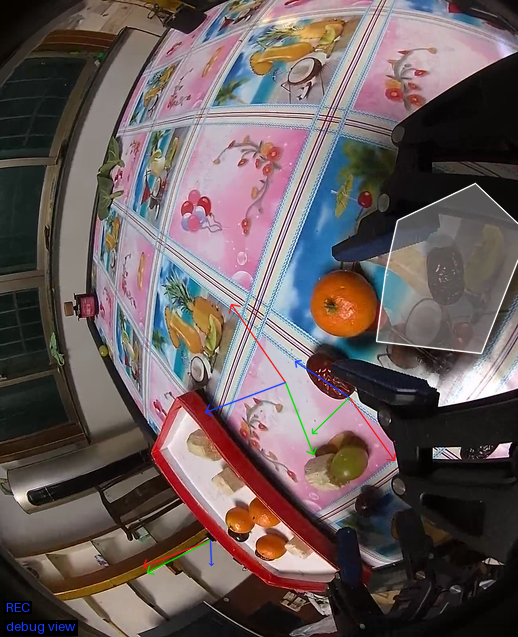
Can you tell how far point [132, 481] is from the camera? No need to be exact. Approx. 125 cm
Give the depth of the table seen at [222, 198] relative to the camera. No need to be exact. Approx. 18 cm
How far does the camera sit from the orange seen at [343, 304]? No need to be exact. Approx. 11 cm
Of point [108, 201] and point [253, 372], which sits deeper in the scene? Point [108, 201]
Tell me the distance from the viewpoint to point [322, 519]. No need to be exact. Approx. 17 cm
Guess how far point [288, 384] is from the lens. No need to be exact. Approx. 17 cm
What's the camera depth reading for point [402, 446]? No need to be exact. Approx. 7 cm
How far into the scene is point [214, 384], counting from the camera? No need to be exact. Approx. 22 cm
